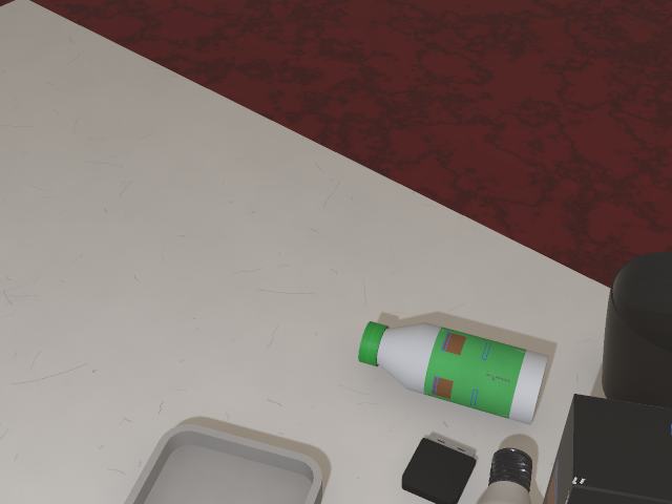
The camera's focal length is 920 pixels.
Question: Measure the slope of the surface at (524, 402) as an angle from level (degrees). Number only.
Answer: 67

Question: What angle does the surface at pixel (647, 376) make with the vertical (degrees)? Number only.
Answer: 7

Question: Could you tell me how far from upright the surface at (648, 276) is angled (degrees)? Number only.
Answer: 6

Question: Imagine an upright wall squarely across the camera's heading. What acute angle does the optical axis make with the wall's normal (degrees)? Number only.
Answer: 42

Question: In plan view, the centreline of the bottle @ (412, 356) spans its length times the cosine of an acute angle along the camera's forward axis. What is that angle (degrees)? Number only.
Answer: 70

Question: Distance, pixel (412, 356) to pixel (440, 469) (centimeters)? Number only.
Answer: 8

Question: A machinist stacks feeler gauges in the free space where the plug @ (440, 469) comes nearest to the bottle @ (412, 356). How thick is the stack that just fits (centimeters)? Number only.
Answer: 3

